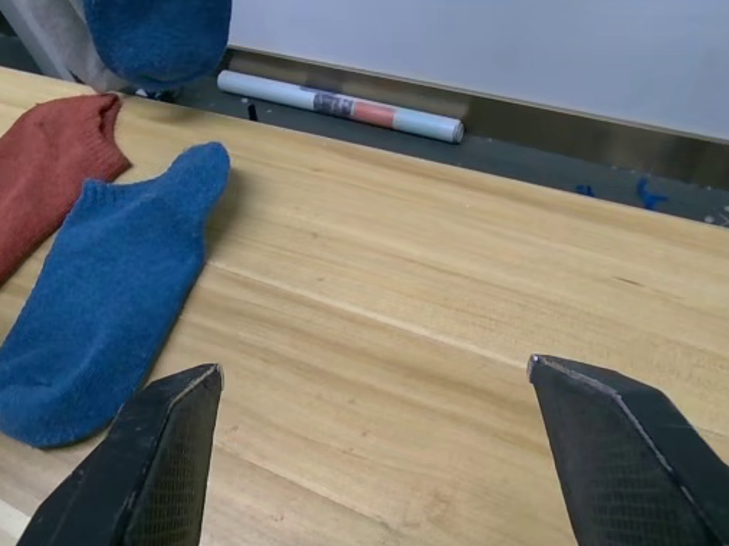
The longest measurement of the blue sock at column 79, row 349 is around 0.168 m.
